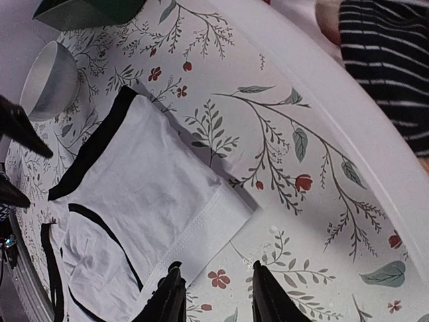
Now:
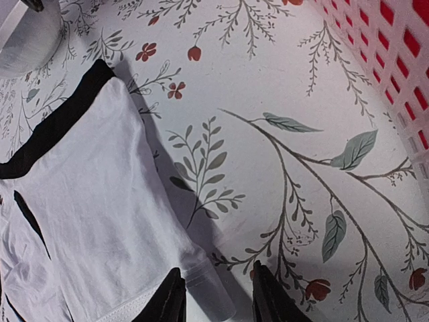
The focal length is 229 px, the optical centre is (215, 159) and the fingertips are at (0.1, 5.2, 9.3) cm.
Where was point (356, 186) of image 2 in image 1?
[304, 110]
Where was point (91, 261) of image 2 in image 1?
[148, 216]
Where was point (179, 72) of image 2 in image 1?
[180, 80]
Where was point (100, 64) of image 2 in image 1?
[125, 89]
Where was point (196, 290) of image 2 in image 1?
[224, 205]
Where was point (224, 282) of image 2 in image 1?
[241, 196]
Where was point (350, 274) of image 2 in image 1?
[322, 166]
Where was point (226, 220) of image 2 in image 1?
[232, 155]
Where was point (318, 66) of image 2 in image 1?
[264, 51]
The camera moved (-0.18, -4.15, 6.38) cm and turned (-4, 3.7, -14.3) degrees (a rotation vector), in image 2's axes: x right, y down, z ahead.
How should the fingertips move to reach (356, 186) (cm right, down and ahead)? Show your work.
In image 1: (304, 110)
Lens distortion: too large to triangulate
Depth by eye: about 8.9 cm
Right of the camera: about 6.3 cm
Down from the camera: about 1.2 cm
From the fingertips = (right, down, depth) - fingertips = (6.3, 1.2, 8.9) - (0.1, 5.2, 9.3) = (6.2, -4.0, -0.4) cm
Between the fingers? no
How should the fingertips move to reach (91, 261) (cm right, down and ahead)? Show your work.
In image 1: (148, 216)
Lens distortion: too large to triangulate
Depth by eye: about 11.4 cm
Right of the camera: about -7.4 cm
Down from the camera: about 6.1 cm
From the fingertips = (right, down, depth) - fingertips = (-7.4, 6.1, 11.4) - (0.1, 5.2, 9.3) = (-7.5, 0.9, 2.1) cm
Between the fingers? no
